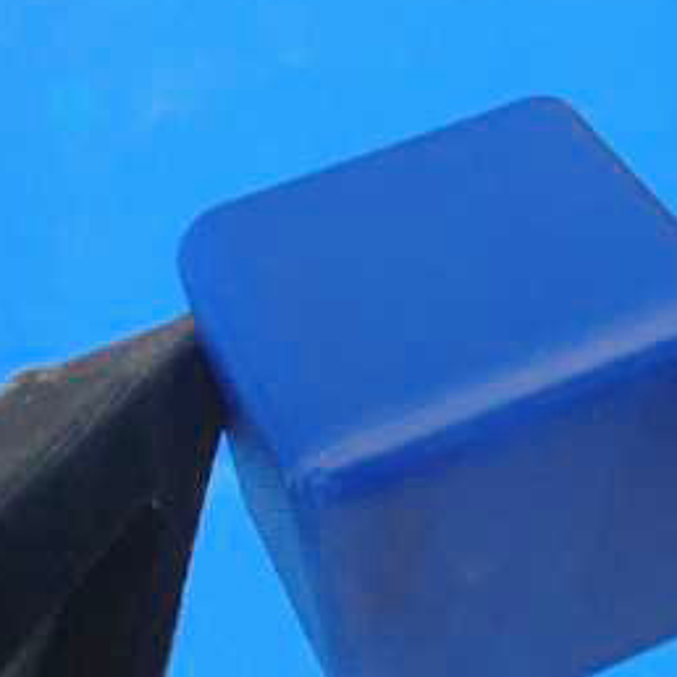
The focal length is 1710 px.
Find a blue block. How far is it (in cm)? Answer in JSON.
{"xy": [476, 418], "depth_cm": 12.6}
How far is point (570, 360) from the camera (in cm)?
12.8
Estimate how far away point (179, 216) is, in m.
0.401
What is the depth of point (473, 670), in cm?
14.2
